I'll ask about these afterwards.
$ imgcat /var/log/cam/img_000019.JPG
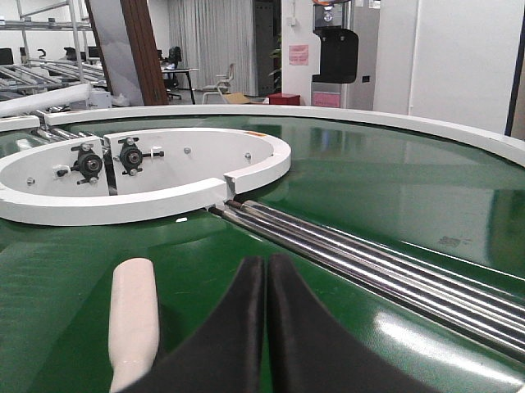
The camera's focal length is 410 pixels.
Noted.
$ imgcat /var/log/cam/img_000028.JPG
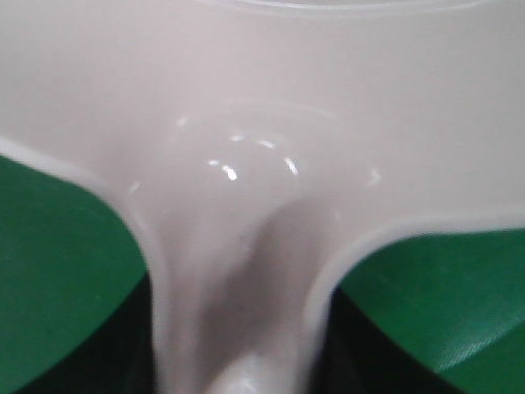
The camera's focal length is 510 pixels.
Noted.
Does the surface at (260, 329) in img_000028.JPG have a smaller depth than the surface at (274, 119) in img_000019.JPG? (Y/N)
Y
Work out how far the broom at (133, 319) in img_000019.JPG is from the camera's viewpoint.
~32.2 centimetres
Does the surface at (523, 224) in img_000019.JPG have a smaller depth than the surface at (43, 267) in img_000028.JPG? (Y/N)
N
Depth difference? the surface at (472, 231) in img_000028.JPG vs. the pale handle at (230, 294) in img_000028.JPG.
~4.0 centimetres
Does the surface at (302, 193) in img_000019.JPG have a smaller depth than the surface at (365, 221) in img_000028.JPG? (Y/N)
N
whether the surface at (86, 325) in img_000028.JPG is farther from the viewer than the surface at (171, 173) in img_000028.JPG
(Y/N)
Y
